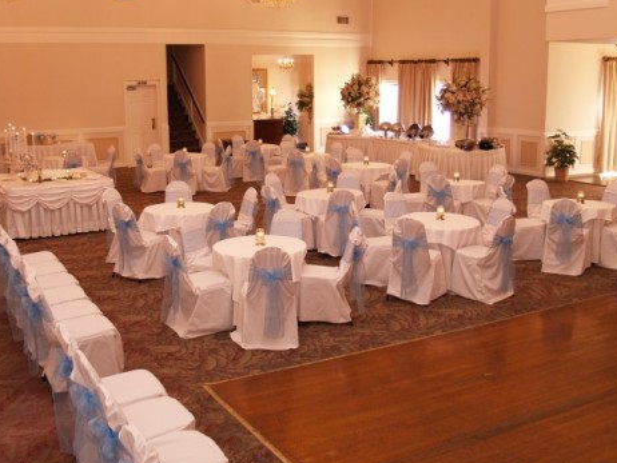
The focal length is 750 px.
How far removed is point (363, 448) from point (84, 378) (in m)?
1.92

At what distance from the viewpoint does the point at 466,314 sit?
758 centimetres

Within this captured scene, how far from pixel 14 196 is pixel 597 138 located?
12797 millimetres

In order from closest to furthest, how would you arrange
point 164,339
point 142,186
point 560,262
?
point 164,339 → point 560,262 → point 142,186

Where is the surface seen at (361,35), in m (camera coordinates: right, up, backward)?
(1.49, 5.55, -21.31)

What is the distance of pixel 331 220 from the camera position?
9.48 m

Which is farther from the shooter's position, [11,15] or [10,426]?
[11,15]

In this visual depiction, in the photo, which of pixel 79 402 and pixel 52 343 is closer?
pixel 79 402

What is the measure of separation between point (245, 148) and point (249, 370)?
10489 millimetres

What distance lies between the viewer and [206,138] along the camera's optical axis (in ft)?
64.2

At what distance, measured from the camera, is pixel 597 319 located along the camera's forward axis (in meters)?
7.42

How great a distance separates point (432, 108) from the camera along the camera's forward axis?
18935mm

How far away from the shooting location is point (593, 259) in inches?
370

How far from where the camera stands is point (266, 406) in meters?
5.48

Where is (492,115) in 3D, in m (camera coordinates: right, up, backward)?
(4.24, 2.69, -17.55)

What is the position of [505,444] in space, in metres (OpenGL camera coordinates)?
(1.27, -1.37, -4.90)

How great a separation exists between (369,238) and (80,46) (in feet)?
36.2

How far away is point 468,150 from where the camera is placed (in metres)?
14.9

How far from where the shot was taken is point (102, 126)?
1798 cm

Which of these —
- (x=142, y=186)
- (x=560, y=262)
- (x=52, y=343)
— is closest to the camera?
(x=52, y=343)

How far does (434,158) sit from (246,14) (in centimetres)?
712

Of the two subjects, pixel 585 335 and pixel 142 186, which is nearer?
pixel 585 335

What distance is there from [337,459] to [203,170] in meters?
10.7
